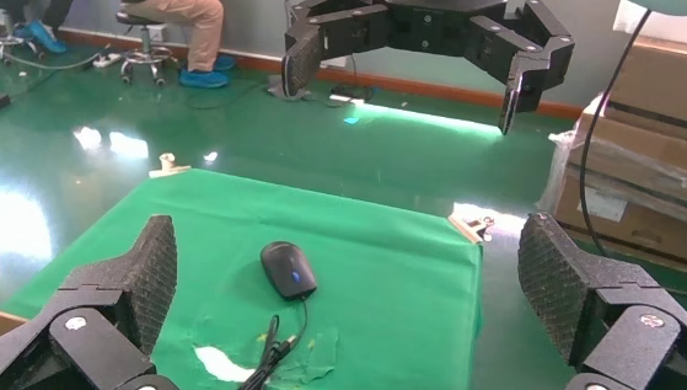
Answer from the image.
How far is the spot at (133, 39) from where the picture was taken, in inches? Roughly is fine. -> 157 inches
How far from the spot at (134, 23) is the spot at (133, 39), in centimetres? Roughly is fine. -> 78 centimetres
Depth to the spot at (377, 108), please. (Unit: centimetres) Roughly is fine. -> 329 centimetres
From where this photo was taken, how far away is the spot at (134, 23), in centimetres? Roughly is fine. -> 329 centimetres
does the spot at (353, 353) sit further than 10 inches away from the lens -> yes
